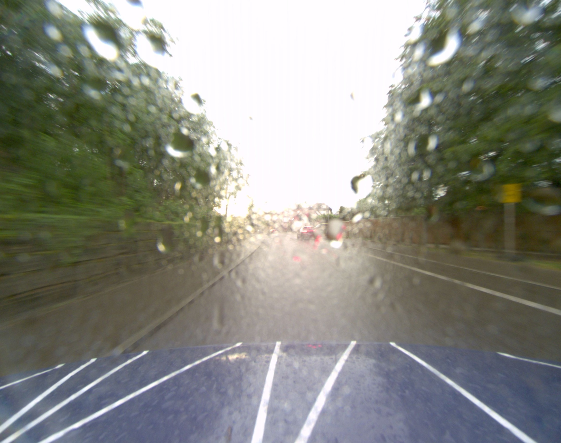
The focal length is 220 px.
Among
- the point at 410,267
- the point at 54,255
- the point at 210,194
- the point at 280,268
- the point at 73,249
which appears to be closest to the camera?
the point at 54,255

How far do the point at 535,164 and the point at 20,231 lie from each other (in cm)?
1383

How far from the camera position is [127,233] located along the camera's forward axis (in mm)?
6545

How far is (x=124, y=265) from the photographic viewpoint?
6.38 metres

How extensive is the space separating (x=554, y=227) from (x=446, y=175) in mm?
4113

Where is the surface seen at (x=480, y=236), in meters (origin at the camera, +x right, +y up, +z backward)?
(9.49, -0.74, -10.52)

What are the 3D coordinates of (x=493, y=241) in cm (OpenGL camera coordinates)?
(971, -92, -1011)

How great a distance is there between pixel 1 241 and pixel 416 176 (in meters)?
14.4

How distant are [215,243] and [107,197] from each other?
7.75 metres

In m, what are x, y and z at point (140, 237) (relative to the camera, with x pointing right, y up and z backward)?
(-4.63, -0.55, -7.30)

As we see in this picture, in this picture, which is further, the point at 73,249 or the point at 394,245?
the point at 394,245

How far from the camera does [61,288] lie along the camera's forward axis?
4540mm

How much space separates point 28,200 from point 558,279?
42.1ft

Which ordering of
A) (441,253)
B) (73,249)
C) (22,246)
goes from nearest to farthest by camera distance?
(22,246)
(73,249)
(441,253)

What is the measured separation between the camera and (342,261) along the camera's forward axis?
32.9ft

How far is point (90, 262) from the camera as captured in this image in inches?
207

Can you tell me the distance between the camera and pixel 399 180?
41.1 ft

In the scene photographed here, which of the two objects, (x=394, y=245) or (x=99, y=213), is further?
(x=394, y=245)

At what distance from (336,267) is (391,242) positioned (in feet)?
32.6

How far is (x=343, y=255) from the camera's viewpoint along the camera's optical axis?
481 inches

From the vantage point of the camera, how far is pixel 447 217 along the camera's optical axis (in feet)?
38.5

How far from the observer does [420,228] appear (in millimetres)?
13156

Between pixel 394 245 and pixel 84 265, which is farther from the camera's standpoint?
pixel 394 245
